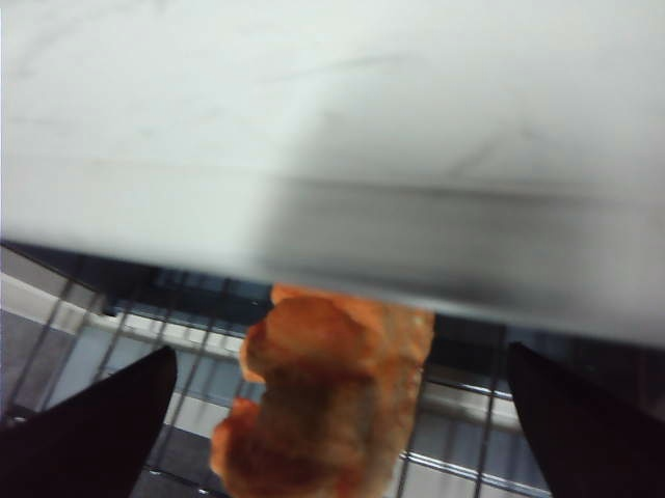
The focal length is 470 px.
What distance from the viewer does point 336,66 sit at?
0.062 m

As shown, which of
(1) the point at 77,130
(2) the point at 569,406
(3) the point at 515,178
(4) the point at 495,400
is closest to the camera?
(3) the point at 515,178

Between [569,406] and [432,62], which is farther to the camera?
[569,406]

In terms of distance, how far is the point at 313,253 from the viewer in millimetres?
51

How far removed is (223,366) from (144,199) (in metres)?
0.211

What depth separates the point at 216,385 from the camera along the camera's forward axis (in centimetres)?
25.7

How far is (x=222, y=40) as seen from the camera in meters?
0.071

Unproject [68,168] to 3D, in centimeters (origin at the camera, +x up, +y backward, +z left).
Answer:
(1.1, -6.8, 3.9)

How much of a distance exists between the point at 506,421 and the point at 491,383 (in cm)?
1.6

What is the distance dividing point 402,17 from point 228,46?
0.085ft

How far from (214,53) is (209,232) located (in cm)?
3.1

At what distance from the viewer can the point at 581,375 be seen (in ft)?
0.622

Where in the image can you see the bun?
(327, 399)

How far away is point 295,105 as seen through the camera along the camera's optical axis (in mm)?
61

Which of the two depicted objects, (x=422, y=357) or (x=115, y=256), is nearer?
(x=115, y=256)

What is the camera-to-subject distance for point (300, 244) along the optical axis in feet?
0.170

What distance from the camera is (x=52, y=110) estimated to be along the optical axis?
0.077m

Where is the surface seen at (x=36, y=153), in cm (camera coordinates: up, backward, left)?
(1.5, -7.2, 4.7)
